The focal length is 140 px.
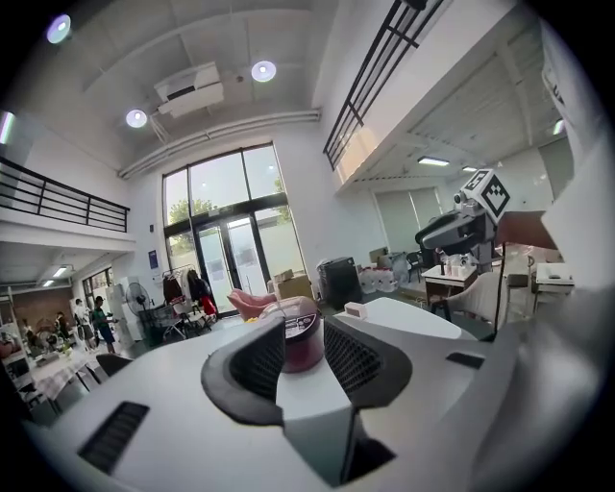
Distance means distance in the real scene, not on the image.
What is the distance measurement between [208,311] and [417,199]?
7.092m

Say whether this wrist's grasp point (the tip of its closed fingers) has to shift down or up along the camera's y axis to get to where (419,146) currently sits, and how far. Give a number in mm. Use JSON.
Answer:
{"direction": "up", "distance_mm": 1794}

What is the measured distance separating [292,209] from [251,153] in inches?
87.59

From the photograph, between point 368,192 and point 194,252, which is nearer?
point 194,252

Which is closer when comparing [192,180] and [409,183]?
[192,180]

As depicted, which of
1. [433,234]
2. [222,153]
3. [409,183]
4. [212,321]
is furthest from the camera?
[409,183]

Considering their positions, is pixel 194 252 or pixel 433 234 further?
pixel 194 252

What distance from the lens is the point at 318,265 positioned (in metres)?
2.754

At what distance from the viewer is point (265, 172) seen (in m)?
3.681

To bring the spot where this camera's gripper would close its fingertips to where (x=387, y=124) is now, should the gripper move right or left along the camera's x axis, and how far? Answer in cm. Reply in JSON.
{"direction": "right", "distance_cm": 110.2}

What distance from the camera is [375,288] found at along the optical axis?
2830 mm

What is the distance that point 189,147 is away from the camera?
299.6 centimetres

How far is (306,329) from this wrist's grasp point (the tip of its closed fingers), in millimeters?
389

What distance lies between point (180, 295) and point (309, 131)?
5581 mm

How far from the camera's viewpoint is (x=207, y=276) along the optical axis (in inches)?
129.40

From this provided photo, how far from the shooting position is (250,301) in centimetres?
225.0

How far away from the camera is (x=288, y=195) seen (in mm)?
3480

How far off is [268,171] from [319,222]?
202.1cm

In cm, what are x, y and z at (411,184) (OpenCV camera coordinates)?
(374.5, -213.9, 410.6)

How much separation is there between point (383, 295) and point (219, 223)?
4156 mm

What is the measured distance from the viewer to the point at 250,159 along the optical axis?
364.8 centimetres

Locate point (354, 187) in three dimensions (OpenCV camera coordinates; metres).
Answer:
(1.401, -1.631, 3.725)

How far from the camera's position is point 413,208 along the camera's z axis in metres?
4.109

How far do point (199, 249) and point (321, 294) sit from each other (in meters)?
3.280

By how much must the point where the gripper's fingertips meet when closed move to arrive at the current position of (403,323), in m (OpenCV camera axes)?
(0.469, 0.315, 0.456)

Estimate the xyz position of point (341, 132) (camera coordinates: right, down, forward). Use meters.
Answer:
(0.858, -2.580, 2.702)

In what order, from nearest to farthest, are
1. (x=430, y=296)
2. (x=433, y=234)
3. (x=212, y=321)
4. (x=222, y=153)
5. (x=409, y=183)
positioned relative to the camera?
(x=433, y=234), (x=430, y=296), (x=212, y=321), (x=222, y=153), (x=409, y=183)
